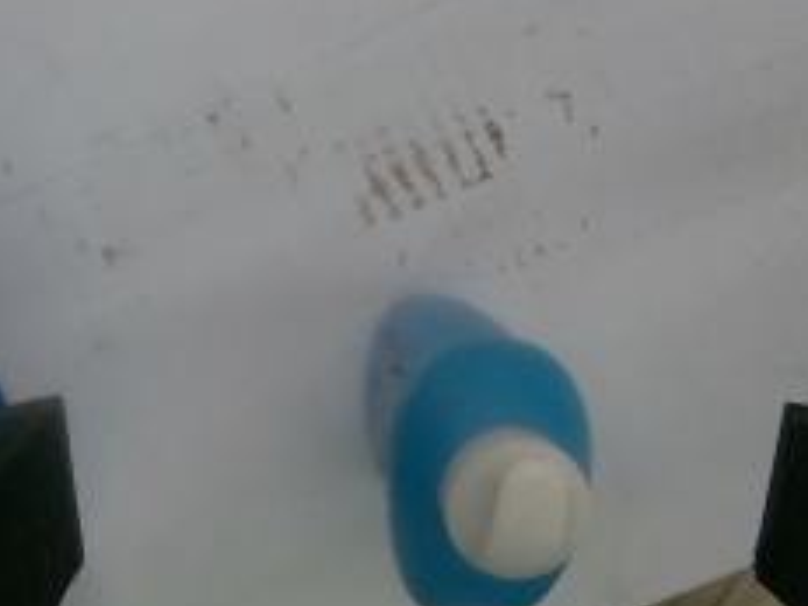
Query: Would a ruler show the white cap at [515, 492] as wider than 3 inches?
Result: no
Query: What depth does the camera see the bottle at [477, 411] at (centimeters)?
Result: 18.3 centimeters
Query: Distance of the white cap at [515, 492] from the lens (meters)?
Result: 0.159 meters
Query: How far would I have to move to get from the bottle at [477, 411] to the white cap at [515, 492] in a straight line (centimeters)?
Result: 2.9 centimeters
